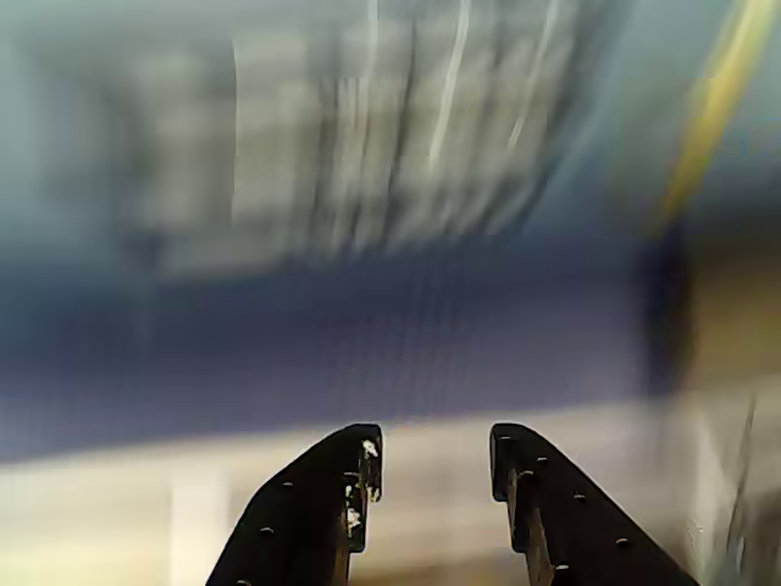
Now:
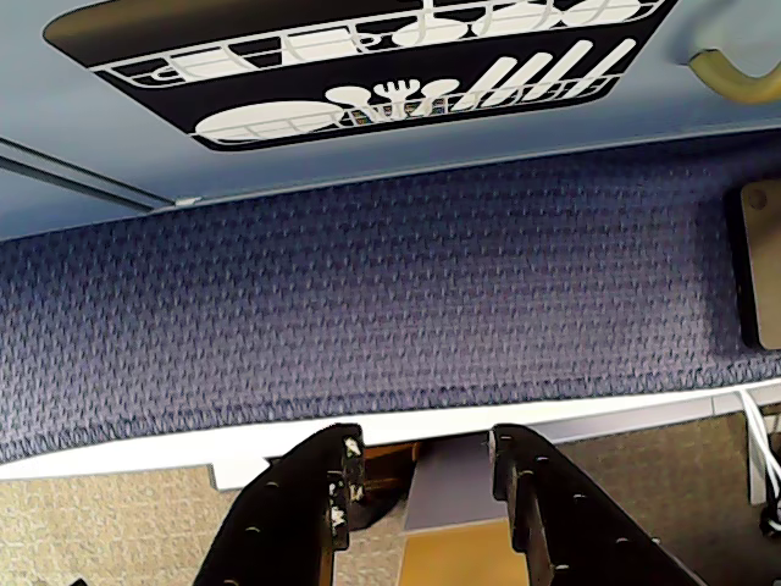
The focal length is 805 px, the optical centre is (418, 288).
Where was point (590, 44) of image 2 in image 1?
moved
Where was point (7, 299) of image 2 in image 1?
out of view
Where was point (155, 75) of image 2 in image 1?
moved
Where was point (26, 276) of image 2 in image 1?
out of view
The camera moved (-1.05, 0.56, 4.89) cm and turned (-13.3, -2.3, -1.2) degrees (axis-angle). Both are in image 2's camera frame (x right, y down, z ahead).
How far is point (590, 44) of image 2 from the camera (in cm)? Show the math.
In image 1: it moved, so can't triangulate
Depth ≈ 19.8 cm
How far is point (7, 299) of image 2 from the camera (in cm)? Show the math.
In image 1: out of view, so can't triangulate
Depth ≈ 31.5 cm
